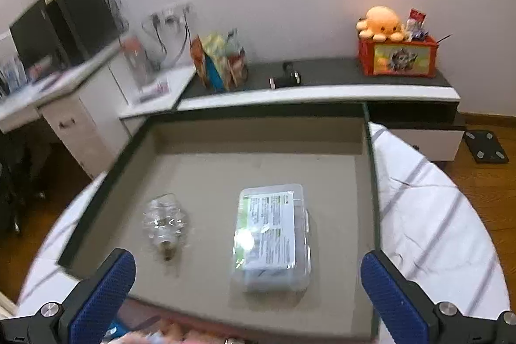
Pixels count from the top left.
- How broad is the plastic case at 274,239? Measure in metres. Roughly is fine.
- 0.06 metres
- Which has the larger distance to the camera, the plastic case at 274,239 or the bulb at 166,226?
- The bulb
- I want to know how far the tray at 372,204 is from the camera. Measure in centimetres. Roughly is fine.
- 20 centimetres
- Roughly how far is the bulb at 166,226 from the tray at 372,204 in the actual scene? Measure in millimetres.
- 188 millimetres
